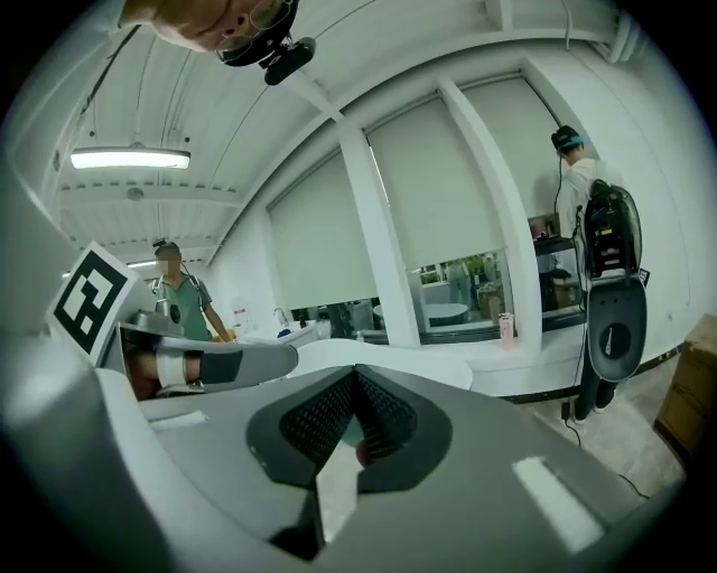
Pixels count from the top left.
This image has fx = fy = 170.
The bathtub seen at (387,360) — depth (m)? No need to be exact.
1.3 metres
What's the 3D distance the spot at pixel (315,303) to the spot at pixel (418,337) (m)? No need to be exact.
1.3 metres
Does the camera see the spot at pixel (453,196) at a greater distance than the spot at pixel (409,228)? True or false?
False
depth from camera for the spot at pixel (444,307)
Answer in m. No need to be exact.
1.4 metres
Find the distance between the spot at pixel (418,337) and the camera. Answer in m. No need to be exact.
1.4 metres
